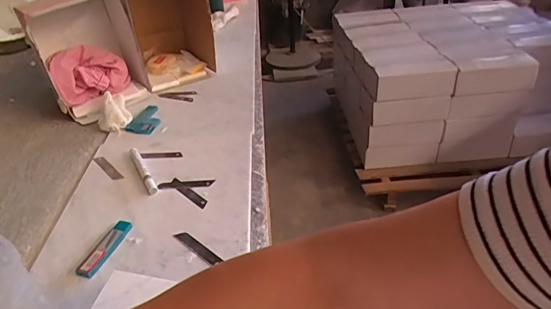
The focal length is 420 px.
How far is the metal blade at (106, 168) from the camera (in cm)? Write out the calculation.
Edge pixels: (96, 157), (119, 179)
Real size across the view: about 5.8 cm
Size in the image = sqrt((119 - 96)^2 + (179 - 157)^2) = 32 px
Distance from the camera = focal length * real size / size in the image = 420 * 5.8 / 32 = 76.1 cm
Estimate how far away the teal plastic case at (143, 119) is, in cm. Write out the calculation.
Edge pixels: (157, 106), (132, 132)
Real size across the view: about 7.8 cm
Size in the image = sqrt((157 - 132)^2 + (132 - 106)^2) = 36 px
Distance from the camera = focal length * real size / size in the image = 420 * 7.8 / 36 = 91.0 cm
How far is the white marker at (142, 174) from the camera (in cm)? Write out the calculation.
Edge pixels: (131, 148), (155, 193)
Real size across the view: about 9.0 cm
Size in the image = sqrt((155 - 131)^2 + (193 - 148)^2) = 51 px
Distance from the camera = focal length * real size / size in the image = 420 * 9.0 / 51 = 74.1 cm
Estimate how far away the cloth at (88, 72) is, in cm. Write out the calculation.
Edge pixels: (53, 82), (124, 60)
Real size across the view: about 17.1 cm
Size in the image = sqrt((124 - 53)^2 + (82 - 60)^2) = 74 px
Distance from the camera = focal length * real size / size in the image = 420 * 17.1 / 74 = 97.1 cm
